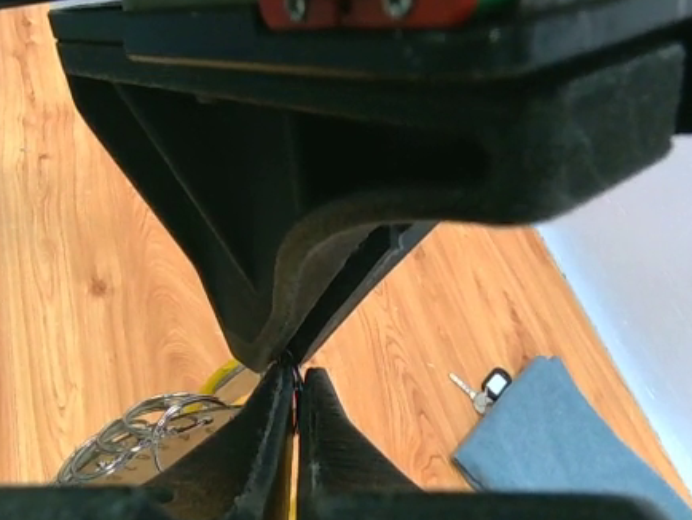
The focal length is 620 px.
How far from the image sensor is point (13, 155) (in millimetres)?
486

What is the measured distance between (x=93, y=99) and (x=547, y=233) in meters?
0.821

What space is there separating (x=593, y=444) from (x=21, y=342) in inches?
20.65

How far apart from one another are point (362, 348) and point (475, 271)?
0.740ft

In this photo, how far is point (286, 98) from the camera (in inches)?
2.43

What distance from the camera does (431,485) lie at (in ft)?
1.626

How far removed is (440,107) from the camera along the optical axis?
4.9 centimetres

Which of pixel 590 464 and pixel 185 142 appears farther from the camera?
pixel 590 464

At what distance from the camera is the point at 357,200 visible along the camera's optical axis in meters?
0.072

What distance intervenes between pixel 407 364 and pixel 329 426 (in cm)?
47.6

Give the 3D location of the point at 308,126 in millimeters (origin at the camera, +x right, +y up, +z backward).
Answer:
(-5, 16, -78)

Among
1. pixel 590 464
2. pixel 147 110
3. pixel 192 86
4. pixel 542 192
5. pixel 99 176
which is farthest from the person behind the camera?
pixel 590 464

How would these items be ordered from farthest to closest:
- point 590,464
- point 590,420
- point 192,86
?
point 590,420
point 590,464
point 192,86

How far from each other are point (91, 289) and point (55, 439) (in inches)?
4.70

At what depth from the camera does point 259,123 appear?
3.80 inches

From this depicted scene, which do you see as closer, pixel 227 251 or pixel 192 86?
pixel 192 86

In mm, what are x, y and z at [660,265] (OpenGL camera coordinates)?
(373, -7, -745)

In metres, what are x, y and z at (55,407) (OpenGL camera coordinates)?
(-0.185, -0.093, -0.380)

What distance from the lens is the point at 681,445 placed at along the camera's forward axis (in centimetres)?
70.2

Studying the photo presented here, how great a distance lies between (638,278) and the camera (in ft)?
2.509

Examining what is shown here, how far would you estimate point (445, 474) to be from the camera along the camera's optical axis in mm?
510

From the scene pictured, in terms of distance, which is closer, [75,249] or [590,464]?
[75,249]

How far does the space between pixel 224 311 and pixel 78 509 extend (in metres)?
0.109
